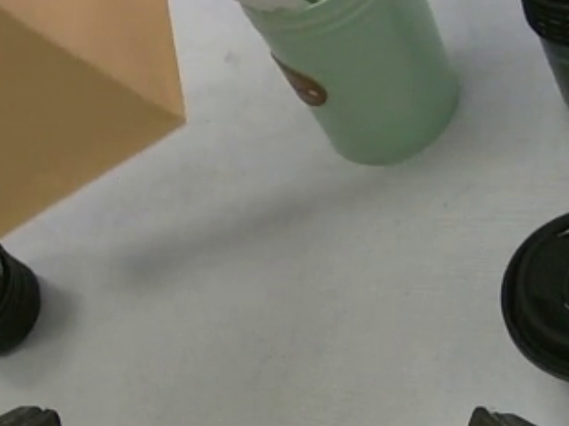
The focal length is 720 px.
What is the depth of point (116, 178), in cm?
66.2
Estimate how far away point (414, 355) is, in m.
0.46
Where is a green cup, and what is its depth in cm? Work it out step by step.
Location: (363, 53)
Edge pixels: (293, 86), (427, 2)
Apparent size = √((427 − 293)² + (86 − 2)²) = 158 px
True size ≈ 9.8 cm
Depth = focal length × true size / apparent size = 720 × 9.8 / 158 = 44.7 cm
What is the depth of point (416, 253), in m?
0.49
